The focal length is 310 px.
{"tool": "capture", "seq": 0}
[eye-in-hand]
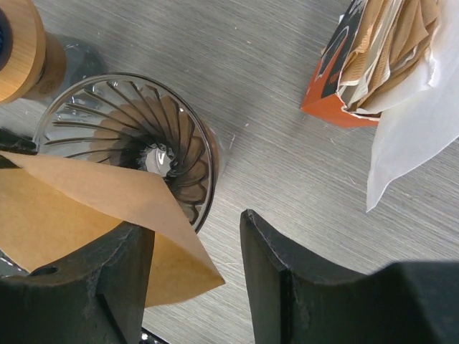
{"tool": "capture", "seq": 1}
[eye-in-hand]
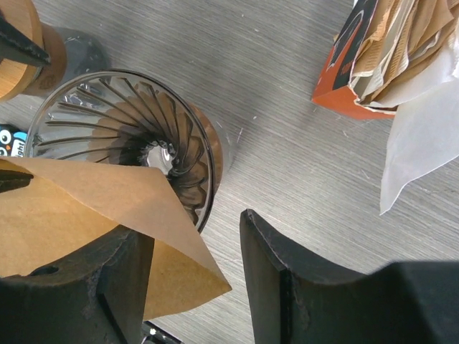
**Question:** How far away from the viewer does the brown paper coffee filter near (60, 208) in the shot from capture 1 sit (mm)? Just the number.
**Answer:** 150

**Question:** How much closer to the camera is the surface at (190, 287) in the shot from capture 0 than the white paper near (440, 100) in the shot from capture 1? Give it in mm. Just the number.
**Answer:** 22

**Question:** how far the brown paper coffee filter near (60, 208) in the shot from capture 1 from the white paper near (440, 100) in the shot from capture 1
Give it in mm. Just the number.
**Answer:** 199

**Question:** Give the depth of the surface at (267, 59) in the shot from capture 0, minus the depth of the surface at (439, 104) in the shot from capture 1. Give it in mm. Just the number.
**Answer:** 185

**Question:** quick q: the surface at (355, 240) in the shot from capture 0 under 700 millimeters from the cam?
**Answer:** yes

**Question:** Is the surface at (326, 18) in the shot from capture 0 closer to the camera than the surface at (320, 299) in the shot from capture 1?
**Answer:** no

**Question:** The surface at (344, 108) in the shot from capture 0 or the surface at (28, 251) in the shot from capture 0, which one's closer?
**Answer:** surface at (28, 251) in the shot from capture 0

